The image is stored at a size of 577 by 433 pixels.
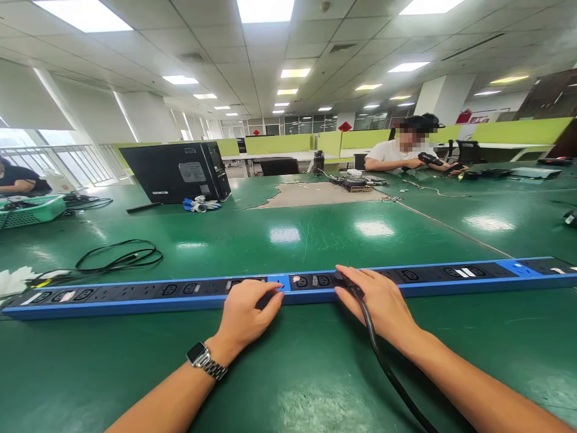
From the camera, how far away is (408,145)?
1.53 metres

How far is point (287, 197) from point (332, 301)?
2.481ft

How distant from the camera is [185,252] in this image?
1.757 feet

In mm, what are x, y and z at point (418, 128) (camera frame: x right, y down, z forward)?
(946, -850, 1476)

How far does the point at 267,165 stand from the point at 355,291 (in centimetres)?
202.9

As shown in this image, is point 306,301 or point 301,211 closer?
point 306,301

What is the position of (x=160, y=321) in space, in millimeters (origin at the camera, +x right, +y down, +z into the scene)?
(-237, 258, 326)

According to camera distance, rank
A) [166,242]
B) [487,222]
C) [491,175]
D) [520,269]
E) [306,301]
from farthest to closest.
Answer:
1. [491,175]
2. [487,222]
3. [166,242]
4. [520,269]
5. [306,301]

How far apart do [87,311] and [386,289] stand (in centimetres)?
52.5

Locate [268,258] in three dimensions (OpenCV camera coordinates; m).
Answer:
(-0.055, 0.149, 0.499)

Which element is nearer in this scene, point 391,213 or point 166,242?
point 166,242

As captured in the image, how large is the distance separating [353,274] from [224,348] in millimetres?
238

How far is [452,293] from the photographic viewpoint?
357 millimetres

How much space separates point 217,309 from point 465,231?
2.520 ft

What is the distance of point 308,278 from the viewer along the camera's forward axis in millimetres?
370

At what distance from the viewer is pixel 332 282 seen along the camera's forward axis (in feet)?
1.18

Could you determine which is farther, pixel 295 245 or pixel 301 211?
pixel 301 211

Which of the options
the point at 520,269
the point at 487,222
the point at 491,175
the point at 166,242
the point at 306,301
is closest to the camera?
the point at 306,301

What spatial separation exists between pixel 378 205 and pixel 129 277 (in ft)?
3.03

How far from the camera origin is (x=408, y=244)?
550mm

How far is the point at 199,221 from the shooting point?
763 mm

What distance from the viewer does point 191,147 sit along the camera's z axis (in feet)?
2.73

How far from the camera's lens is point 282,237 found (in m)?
0.60
